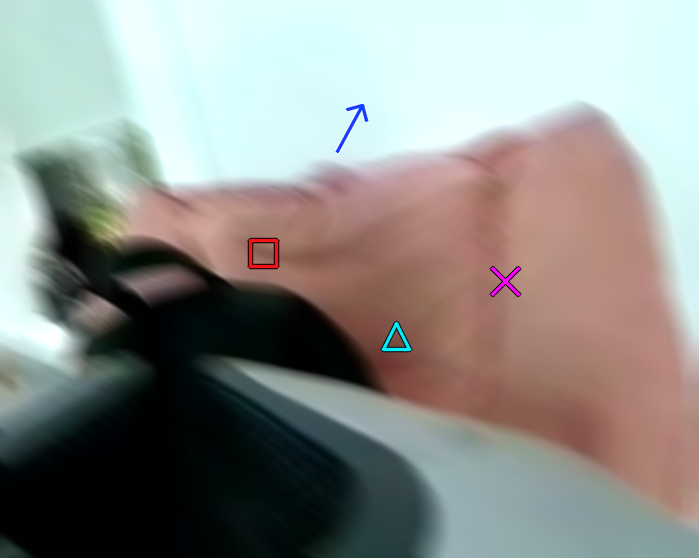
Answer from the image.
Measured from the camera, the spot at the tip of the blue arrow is 45.2 cm away.
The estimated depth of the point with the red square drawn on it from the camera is 46.7 cm.
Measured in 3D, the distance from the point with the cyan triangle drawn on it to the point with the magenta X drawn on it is 12.4 cm.
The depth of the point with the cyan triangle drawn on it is 45.9 cm.
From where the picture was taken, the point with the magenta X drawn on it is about 42.1 cm away.
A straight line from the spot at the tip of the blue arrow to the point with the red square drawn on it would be 21.2 cm long.
